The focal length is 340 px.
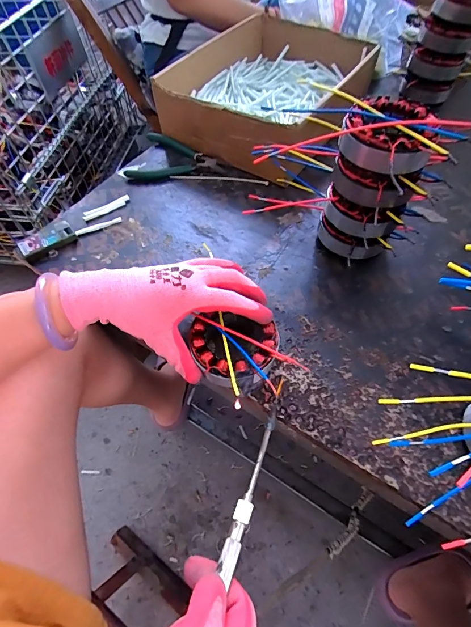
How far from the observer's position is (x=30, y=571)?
0.315m

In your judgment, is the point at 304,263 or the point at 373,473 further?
the point at 304,263

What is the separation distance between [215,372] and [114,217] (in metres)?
0.281

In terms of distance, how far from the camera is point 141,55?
91.5 cm

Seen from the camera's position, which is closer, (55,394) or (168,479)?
(55,394)

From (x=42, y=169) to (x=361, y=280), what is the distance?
0.840m

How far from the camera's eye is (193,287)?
0.299 m

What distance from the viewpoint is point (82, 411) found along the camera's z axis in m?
0.883

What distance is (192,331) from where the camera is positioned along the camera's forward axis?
334mm

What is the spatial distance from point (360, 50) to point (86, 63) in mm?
839

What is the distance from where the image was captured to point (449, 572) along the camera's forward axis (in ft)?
1.675

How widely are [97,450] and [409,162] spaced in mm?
872

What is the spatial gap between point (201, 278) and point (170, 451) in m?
0.660

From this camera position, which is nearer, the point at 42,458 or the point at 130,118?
the point at 42,458

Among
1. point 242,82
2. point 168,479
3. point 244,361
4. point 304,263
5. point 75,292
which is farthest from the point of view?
point 168,479

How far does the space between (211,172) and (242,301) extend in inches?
11.23

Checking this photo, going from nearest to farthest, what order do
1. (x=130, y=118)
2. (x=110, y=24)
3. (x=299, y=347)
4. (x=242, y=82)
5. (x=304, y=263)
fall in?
(x=299, y=347)
(x=304, y=263)
(x=242, y=82)
(x=110, y=24)
(x=130, y=118)

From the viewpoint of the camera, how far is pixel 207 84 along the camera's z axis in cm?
56.7

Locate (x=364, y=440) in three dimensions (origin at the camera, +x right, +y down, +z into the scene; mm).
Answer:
(117, 115, 310)

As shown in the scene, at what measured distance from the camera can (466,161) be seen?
53.6 cm

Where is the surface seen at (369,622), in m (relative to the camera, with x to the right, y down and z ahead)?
(0.258, 0.595, 0.656)

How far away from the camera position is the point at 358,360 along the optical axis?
1.161 ft

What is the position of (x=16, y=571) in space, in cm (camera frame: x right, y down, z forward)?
(-19.8, 23.3, 30.8)
